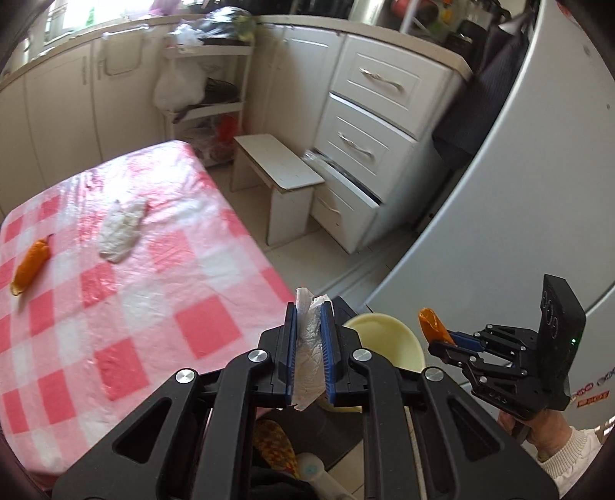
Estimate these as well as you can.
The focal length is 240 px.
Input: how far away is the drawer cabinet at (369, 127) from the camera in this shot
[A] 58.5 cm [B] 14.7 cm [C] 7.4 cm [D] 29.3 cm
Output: A
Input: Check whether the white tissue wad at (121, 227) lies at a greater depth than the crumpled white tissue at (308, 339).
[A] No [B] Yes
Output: B
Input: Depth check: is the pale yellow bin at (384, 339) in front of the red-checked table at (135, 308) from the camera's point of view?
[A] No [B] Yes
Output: A
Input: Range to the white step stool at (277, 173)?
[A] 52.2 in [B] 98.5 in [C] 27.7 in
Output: C
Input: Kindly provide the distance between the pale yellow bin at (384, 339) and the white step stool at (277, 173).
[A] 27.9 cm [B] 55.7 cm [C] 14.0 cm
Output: B
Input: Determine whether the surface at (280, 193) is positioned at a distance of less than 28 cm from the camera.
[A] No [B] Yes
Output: A
